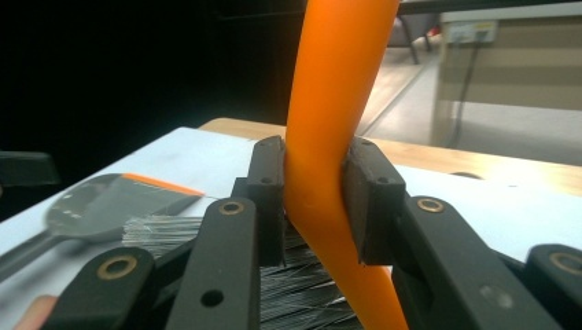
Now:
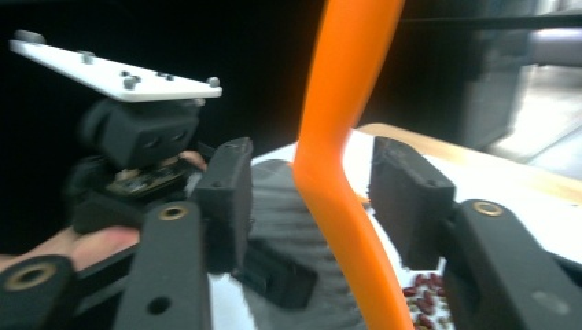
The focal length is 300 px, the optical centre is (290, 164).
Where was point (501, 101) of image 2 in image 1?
hidden
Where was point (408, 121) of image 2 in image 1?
[266, 111]
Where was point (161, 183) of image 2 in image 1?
out of view
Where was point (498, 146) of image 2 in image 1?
hidden
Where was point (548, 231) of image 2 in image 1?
hidden
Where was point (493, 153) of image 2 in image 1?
hidden
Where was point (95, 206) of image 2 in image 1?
out of view
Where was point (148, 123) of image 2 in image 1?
out of view
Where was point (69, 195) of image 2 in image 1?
moved
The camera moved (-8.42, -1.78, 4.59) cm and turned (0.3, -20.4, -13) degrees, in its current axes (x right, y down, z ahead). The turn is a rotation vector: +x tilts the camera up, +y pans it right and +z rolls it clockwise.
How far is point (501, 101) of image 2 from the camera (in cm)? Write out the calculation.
In image 1: hidden, so can't triangulate
Estimated depth ≈ 168.9 cm
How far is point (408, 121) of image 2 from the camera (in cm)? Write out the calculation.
In image 1: (266, 111)
Lens distortion: small
Without the rotation = (266, 111) rotated by (-0.3, 20.4, 13) degrees = (387, 119)
Parallax in x = 387 - 408 = -21 px
Pixels from centre = 387 - 290 = 97 px
Depth = (focal length × move right - pixels from centre × move ahead) / parallax = (300 × (-8.42) - 97 × 4.59) / (-21) = (-2526 - 445.23) / (-21) = -2971.23 / (-21) = 141.5 cm
